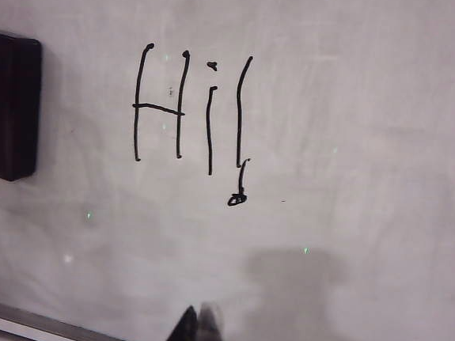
Q1. Which side of the writing at [180, 113], left or right in the camera view, faces away from the eraser at [3, 103]?
A1. right

Q2. If the image were rotated 180 degrees, which side of the writing at [180, 113] would the eraser at [3, 103] be on, left or right?
A2. right

Q3. If you kept only the pixel columns with index above width / 2, would the part of the whiteboard at [365, 107] still be visible?
A3. yes

